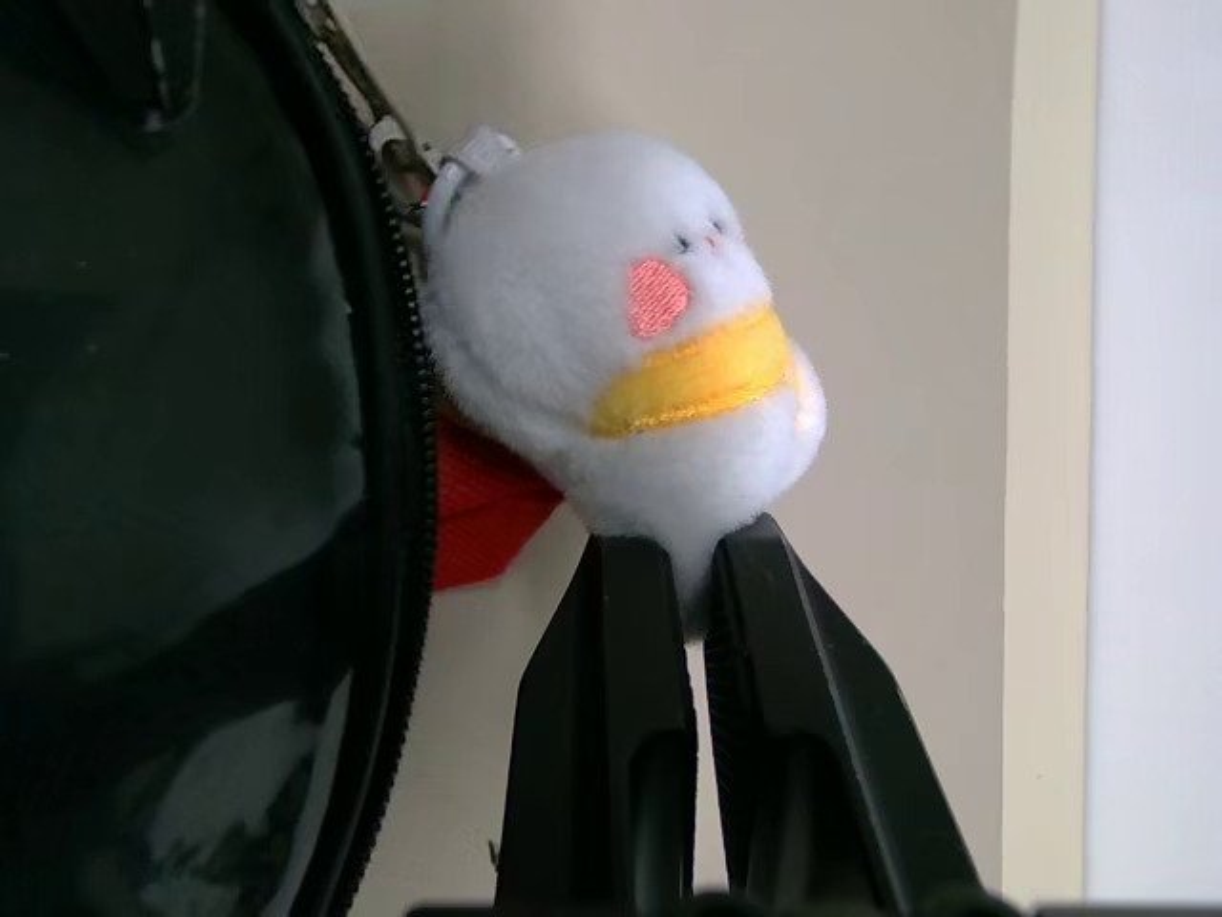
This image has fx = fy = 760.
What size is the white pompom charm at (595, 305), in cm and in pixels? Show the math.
Real size ≈ 5.5 cm
Edges: (448, 163), (786, 489)
Size in pixels = sqrt((786 - 448)^2 + (489 - 163)^2) = 470 px
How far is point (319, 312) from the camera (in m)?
0.085
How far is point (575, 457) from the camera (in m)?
0.084
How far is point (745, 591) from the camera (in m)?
0.073
